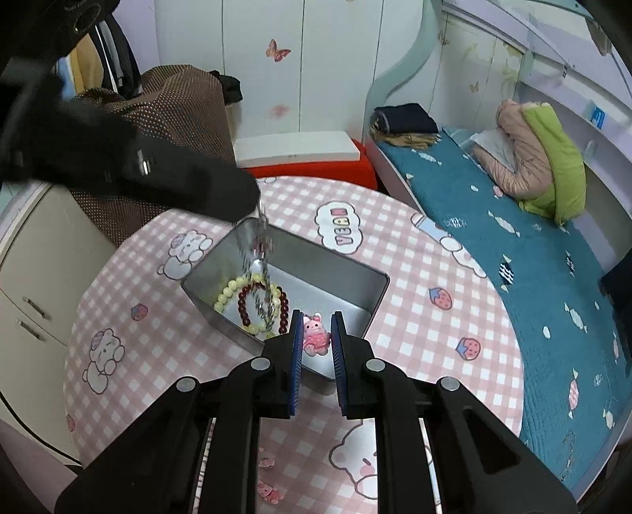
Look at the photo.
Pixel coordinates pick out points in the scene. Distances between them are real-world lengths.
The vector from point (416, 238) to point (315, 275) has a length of 15.4 cm.
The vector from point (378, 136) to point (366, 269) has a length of 116.5 cm.
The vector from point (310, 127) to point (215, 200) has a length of 139.3 cm.
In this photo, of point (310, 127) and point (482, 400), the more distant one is point (310, 127).
